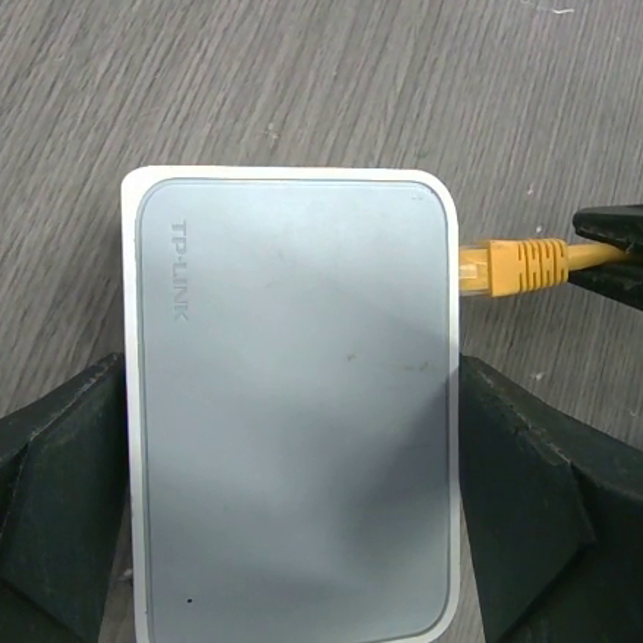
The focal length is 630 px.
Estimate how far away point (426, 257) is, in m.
0.131
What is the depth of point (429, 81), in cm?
19.0
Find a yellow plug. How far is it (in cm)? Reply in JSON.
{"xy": [504, 265], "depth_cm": 14.4}
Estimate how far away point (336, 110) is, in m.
0.180
